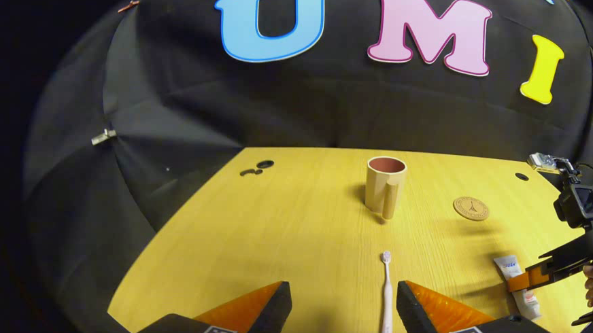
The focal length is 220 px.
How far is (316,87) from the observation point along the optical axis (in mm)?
567

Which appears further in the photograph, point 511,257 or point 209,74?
point 209,74

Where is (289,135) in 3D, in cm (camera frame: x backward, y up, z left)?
(-71.0, 11.5, 2.6)

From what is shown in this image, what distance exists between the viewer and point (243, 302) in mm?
110

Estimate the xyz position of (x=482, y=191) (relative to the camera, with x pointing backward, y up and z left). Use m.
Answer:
(-0.406, -0.060, -0.472)

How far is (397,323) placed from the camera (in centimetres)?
18.3

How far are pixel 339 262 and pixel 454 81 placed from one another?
0.589 m

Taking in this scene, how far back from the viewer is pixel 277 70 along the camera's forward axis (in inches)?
21.66

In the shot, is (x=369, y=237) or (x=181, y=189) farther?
(x=181, y=189)

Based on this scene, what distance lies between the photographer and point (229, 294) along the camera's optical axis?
0.262m

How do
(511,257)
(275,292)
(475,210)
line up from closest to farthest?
(275,292) → (511,257) → (475,210)

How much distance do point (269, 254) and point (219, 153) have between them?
51.8 centimetres

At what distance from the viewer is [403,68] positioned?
0.466 m

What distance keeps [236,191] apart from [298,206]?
0.593ft

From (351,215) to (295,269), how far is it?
0.169 meters

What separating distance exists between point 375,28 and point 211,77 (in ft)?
1.582

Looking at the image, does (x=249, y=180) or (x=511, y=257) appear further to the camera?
(x=249, y=180)

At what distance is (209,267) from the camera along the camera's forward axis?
0.314m

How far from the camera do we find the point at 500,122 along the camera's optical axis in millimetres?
455

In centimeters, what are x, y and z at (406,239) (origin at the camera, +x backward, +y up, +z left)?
(-32.0, -14.3, -18.6)

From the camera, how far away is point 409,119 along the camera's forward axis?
1.826 feet

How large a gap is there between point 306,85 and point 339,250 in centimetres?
47.9

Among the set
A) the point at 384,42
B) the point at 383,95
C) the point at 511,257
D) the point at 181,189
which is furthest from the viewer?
the point at 181,189
